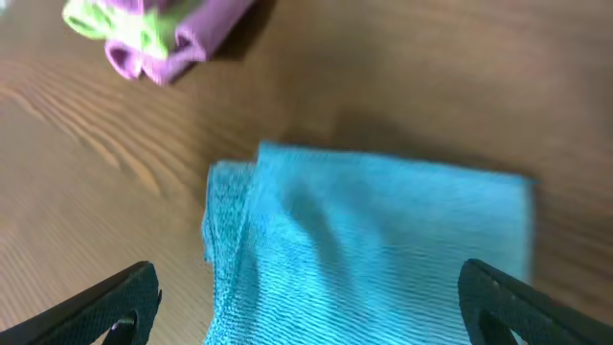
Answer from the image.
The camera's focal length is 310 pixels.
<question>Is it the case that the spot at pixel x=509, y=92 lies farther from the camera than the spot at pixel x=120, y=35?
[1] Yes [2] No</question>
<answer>[2] No</answer>
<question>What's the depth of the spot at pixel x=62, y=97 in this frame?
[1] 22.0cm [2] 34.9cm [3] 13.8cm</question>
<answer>[2] 34.9cm</answer>
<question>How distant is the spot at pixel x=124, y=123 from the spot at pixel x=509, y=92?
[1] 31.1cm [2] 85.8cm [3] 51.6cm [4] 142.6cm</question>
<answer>[1] 31.1cm</answer>
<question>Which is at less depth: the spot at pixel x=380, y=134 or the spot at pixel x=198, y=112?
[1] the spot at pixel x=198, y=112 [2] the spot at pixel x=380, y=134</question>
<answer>[2] the spot at pixel x=380, y=134</answer>
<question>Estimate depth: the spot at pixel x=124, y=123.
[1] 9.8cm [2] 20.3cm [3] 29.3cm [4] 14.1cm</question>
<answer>[3] 29.3cm</answer>
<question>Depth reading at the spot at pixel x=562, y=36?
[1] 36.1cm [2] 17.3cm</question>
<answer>[2] 17.3cm</answer>
